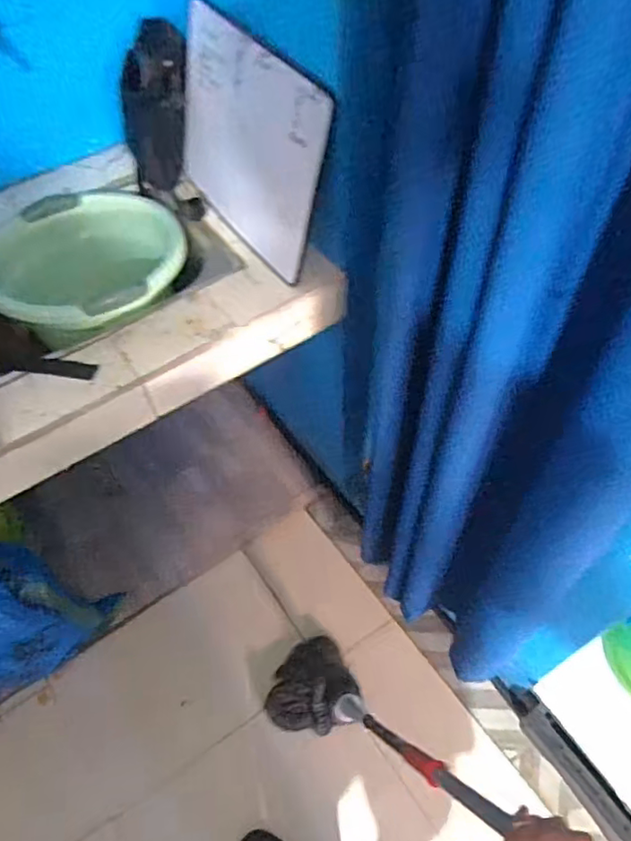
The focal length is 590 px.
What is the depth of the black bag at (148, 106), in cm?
109.1
